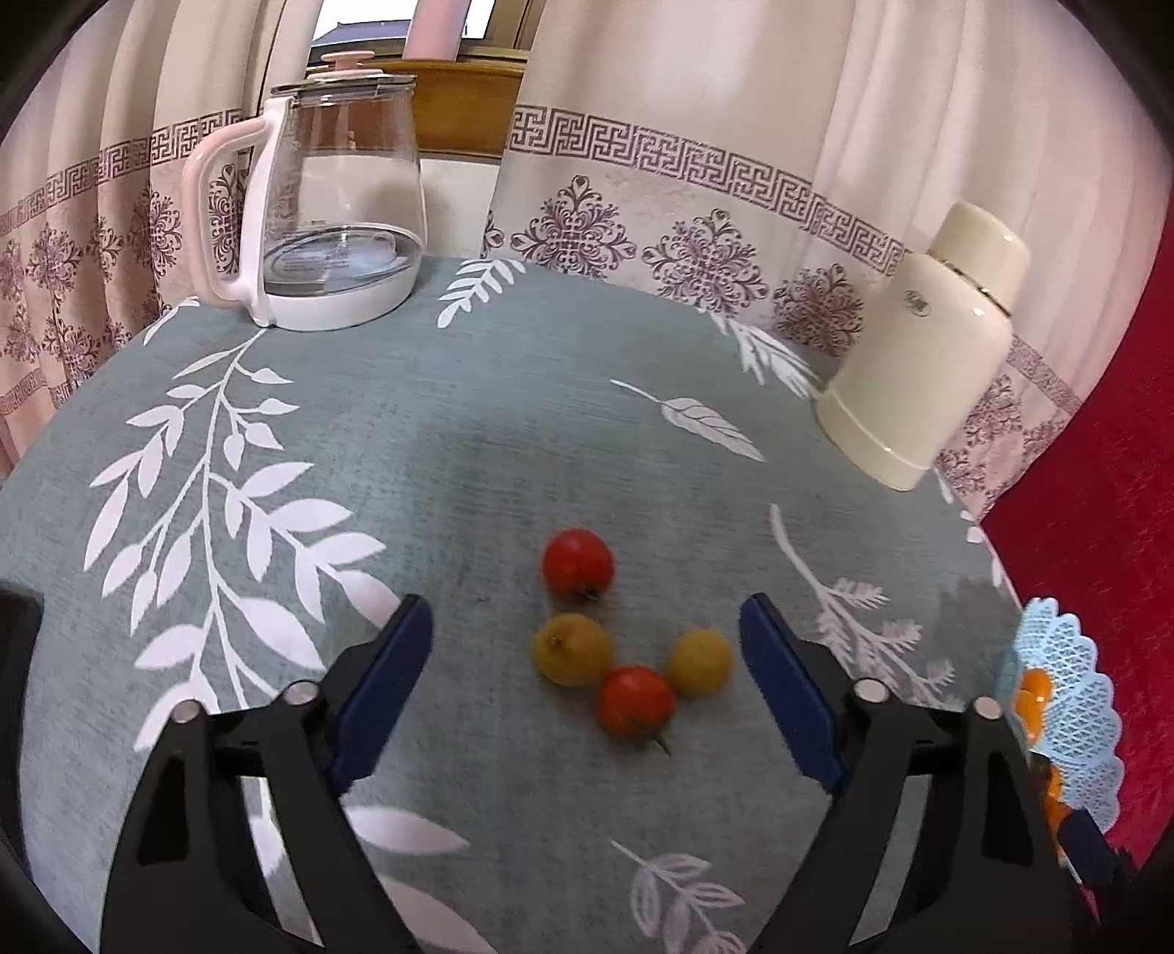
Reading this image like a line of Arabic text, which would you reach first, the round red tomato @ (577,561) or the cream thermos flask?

the cream thermos flask

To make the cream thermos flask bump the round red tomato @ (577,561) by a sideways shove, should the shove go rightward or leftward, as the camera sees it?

leftward

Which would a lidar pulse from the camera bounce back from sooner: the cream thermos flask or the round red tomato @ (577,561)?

the round red tomato

